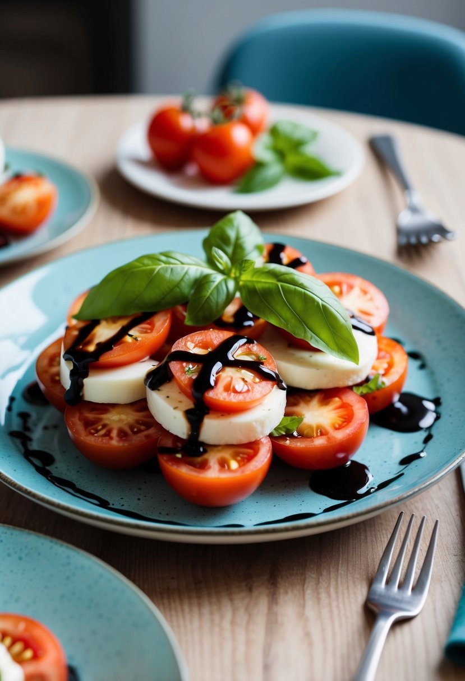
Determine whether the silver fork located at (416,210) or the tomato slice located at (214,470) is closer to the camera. the tomato slice
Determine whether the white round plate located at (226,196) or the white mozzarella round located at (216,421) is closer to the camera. the white mozzarella round
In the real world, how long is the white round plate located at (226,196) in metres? 0.183 m
